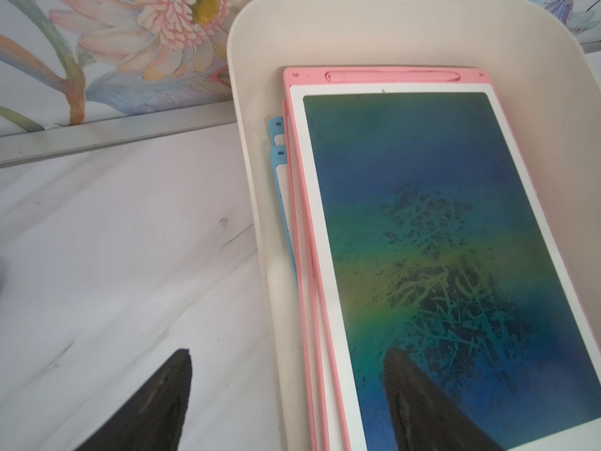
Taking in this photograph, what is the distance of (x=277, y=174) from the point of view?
0.19m

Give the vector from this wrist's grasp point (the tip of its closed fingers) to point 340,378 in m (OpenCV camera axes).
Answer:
(0.026, 0.030, 0.045)

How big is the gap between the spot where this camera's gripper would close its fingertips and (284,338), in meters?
0.08

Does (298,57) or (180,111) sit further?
(180,111)

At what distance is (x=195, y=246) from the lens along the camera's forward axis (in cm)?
18.0

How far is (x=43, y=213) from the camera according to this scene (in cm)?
16.6

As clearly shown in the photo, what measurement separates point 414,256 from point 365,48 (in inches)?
5.91

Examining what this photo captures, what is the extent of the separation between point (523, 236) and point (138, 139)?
30.1 cm

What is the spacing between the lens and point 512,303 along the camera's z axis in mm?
174

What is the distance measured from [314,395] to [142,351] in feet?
0.36

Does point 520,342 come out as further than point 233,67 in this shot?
Yes

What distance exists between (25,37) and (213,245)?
15.8 cm

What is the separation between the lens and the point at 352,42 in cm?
18.8

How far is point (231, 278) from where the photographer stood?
0.589ft

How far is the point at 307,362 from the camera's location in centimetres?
15.4

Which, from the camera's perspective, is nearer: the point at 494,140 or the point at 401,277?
the point at 401,277

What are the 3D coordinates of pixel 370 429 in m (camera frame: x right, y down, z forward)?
(0.037, 0.103, 0.139)

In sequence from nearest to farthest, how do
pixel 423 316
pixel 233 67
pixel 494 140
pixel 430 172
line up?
1. pixel 233 67
2. pixel 423 316
3. pixel 430 172
4. pixel 494 140

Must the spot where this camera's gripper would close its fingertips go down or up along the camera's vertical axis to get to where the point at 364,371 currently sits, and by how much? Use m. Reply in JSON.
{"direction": "down", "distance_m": 0.028}

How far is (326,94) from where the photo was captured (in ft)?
0.60

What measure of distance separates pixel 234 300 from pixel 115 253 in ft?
0.29

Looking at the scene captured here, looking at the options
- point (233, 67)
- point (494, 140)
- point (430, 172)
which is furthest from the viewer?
point (494, 140)

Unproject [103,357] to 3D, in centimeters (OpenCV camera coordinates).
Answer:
(-12.4, 7.8, 15.5)

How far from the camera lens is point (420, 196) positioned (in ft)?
0.59

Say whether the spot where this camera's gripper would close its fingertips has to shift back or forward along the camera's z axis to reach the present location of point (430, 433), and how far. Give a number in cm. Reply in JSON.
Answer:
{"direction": "back", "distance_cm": 2.7}

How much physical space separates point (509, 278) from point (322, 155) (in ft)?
0.49

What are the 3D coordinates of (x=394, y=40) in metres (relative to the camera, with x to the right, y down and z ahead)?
(0.072, -0.134, 0.195)
